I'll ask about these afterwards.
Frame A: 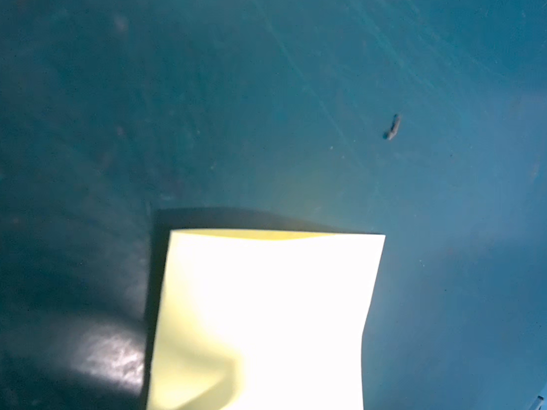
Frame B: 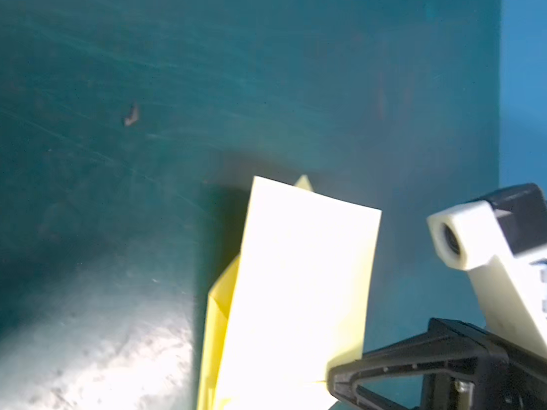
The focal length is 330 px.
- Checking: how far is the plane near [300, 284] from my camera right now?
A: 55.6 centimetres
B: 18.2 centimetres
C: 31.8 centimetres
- B
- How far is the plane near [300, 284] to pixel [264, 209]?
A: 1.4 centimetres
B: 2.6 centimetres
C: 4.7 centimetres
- C
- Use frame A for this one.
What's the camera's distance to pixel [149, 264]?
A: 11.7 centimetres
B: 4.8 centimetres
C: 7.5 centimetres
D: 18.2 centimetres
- C
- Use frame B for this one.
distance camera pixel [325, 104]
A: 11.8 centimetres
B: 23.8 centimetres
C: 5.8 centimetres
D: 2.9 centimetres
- B
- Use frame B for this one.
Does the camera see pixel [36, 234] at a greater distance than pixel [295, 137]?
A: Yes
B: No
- B
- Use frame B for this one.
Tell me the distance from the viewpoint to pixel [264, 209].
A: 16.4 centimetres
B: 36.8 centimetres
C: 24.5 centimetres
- A
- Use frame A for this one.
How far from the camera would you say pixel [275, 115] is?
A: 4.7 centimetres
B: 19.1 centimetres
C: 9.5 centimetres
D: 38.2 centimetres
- C
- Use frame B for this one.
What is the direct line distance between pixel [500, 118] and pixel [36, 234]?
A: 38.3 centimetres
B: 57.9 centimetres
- B
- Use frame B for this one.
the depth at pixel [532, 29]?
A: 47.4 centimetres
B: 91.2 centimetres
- A
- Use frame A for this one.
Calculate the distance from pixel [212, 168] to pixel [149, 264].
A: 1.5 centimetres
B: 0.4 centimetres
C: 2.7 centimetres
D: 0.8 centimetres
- C
